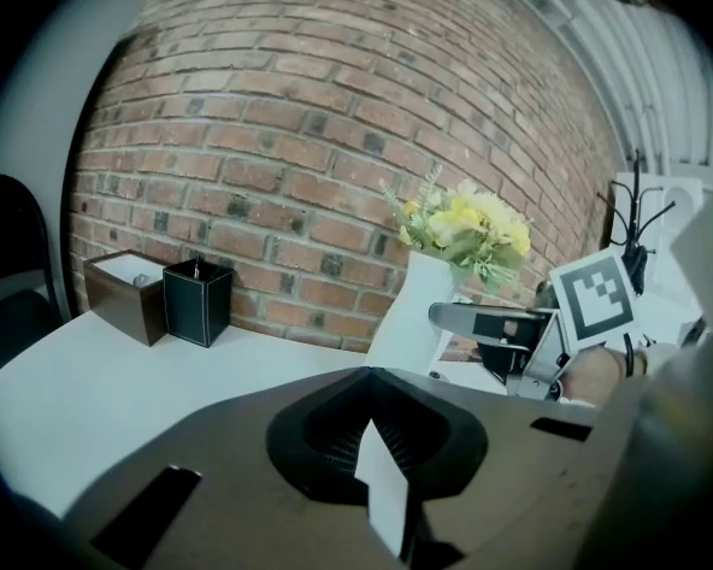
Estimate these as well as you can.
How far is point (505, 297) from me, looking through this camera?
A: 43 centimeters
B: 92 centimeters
A
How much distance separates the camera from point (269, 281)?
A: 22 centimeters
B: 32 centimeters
B
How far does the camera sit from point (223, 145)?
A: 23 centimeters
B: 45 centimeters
A
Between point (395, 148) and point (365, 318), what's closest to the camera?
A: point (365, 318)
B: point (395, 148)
B
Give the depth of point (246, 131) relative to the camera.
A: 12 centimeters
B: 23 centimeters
B
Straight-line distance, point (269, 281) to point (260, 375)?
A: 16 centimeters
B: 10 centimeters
A
